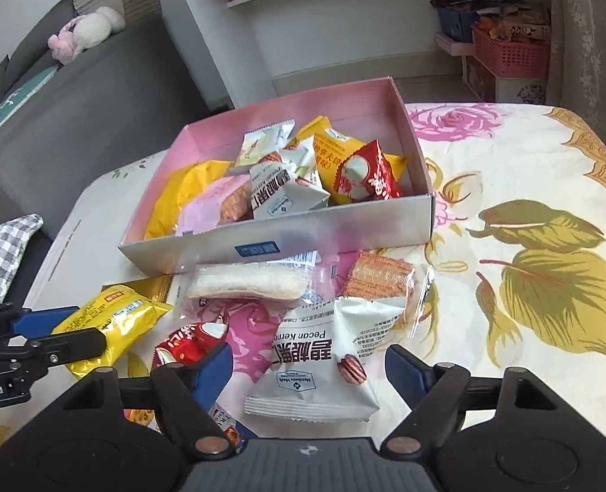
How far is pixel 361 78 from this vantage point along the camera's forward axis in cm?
110.5

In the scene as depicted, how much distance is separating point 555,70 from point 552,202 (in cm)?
63.7

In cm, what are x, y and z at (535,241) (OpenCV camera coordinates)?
(17.1, -0.7, 19.8)

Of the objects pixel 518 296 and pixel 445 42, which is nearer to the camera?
pixel 518 296

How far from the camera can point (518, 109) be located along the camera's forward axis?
305 mm

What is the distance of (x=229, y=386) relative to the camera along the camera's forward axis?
7.75 inches

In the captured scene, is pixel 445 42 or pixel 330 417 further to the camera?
pixel 445 42

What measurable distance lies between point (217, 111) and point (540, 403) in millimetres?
1297

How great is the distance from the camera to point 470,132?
0.291 meters

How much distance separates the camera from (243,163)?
1.050 ft

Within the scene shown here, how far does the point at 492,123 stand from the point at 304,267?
10.36 inches

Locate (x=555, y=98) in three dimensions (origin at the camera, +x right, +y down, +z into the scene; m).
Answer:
(0.619, -0.384, 0.569)

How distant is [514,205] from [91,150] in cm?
77.2

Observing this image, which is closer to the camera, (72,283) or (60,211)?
(72,283)

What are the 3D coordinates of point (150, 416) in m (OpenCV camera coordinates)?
(-0.104, 0.113, 0.182)

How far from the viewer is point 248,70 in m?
0.901

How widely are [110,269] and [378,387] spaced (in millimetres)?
304

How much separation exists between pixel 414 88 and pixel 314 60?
37.5 cm

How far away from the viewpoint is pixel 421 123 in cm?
32.0

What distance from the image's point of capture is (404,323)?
7.50 inches

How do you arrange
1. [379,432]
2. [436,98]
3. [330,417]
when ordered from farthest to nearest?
1. [436,98]
2. [379,432]
3. [330,417]

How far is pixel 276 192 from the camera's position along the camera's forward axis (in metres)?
0.228

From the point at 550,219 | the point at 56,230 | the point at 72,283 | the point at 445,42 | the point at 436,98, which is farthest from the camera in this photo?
the point at 436,98
